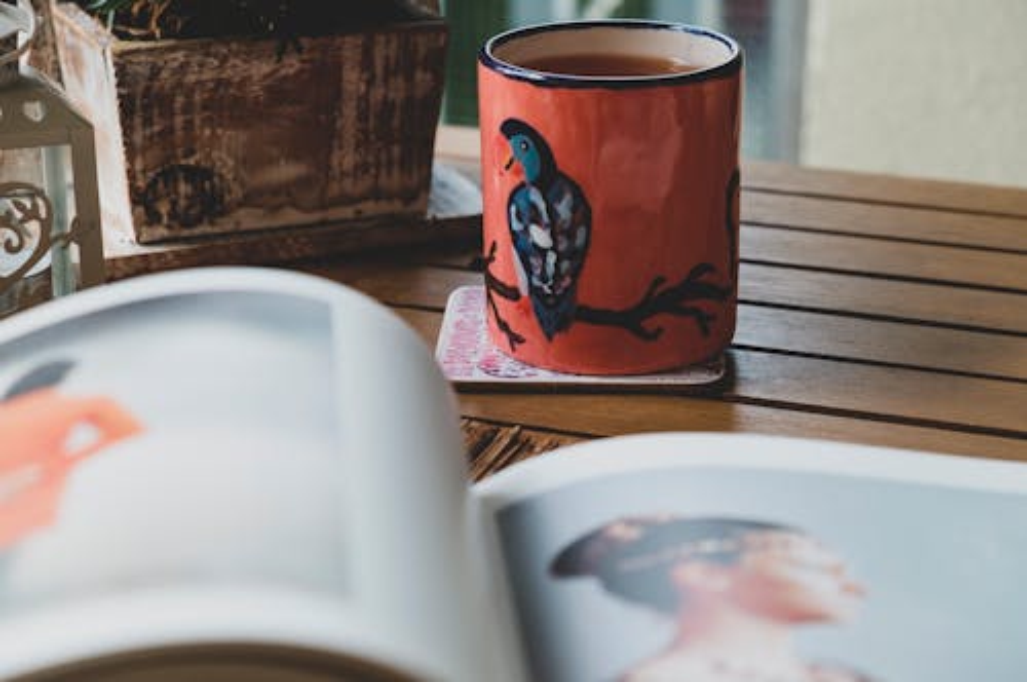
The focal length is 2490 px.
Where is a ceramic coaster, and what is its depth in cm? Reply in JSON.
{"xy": [510, 372], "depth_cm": 78.8}
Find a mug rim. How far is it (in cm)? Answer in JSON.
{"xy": [609, 81], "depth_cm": 74.5}
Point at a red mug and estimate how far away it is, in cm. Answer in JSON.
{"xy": [611, 194], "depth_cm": 75.7}
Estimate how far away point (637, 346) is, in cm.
77.8
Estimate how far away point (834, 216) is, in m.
0.936
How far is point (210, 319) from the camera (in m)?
0.665
